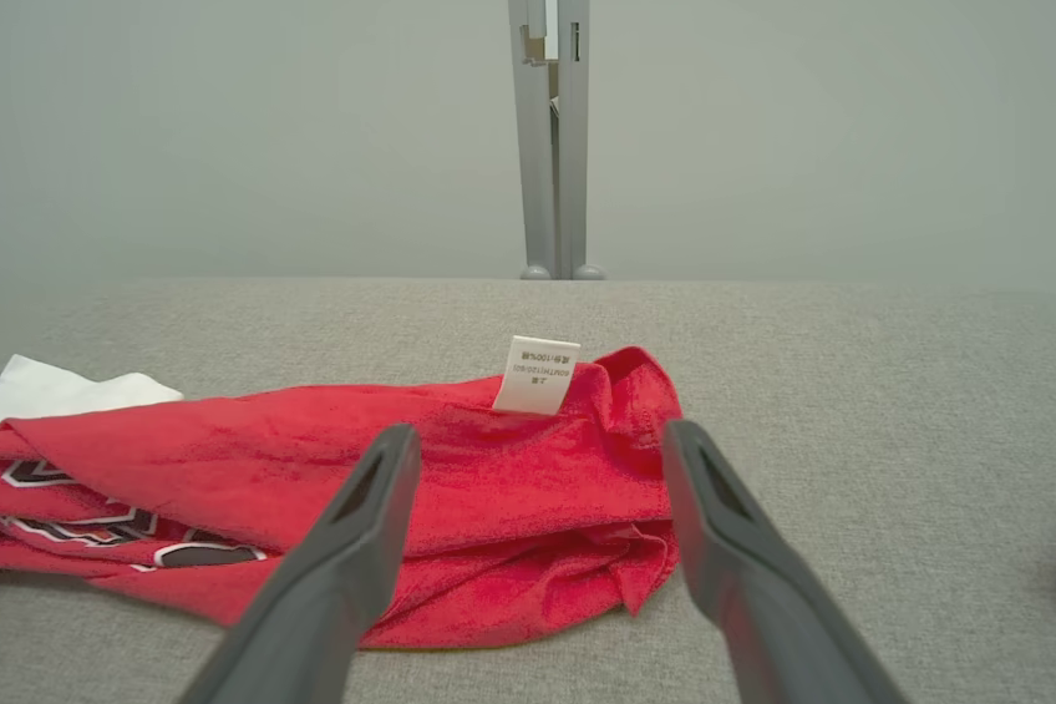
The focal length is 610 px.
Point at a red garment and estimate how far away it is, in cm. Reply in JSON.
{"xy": [156, 501], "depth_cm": 23.2}
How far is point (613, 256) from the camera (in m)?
0.749
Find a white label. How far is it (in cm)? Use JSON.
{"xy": [538, 373], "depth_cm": 22.3}
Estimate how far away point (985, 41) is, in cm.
55.5
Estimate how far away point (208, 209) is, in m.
0.781
